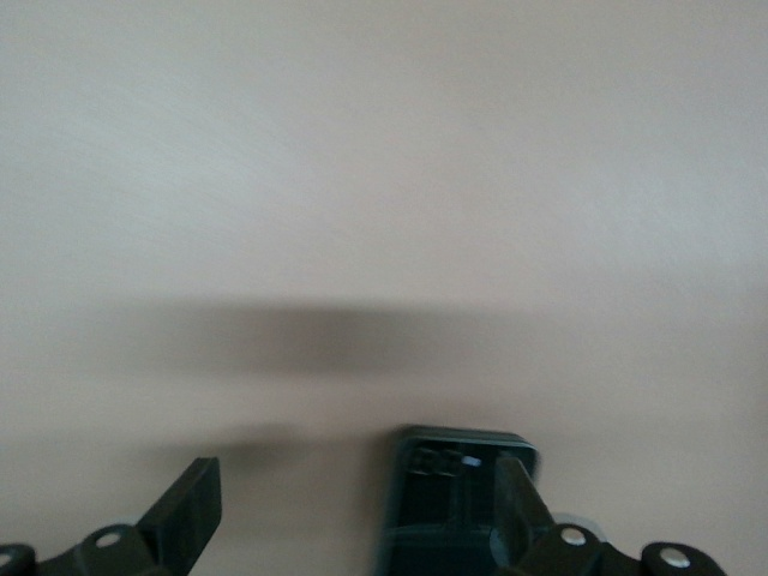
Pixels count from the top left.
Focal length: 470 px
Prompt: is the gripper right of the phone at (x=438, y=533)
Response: no

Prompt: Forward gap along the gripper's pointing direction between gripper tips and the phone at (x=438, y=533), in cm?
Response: about 3.6 centimetres

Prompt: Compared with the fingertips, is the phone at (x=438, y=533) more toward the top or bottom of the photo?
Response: bottom

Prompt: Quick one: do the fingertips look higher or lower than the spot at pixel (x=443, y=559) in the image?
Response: higher

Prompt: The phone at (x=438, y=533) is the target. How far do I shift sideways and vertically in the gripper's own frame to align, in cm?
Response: right: 3.3 centimetres, down: 4.7 centimetres

